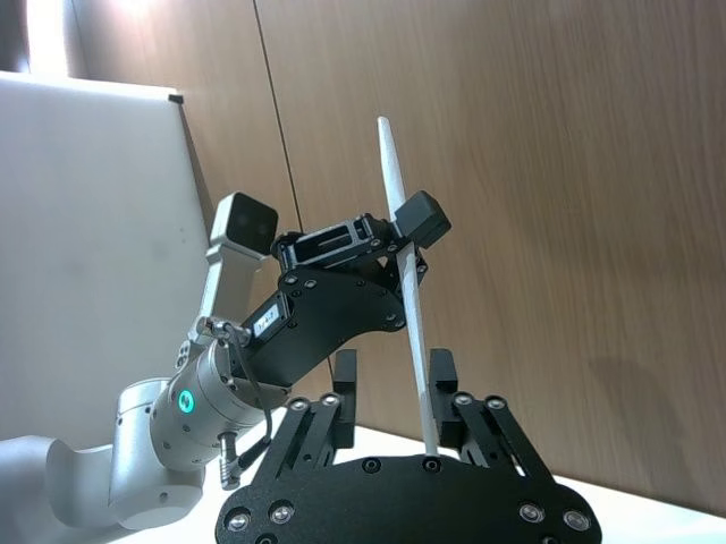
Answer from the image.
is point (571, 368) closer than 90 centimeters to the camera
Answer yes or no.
yes
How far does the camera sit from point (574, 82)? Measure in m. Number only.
0.347
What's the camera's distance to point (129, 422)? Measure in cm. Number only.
30.1
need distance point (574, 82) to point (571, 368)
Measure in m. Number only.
0.242
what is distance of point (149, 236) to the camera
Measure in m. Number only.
0.807
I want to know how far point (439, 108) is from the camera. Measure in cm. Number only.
44.0
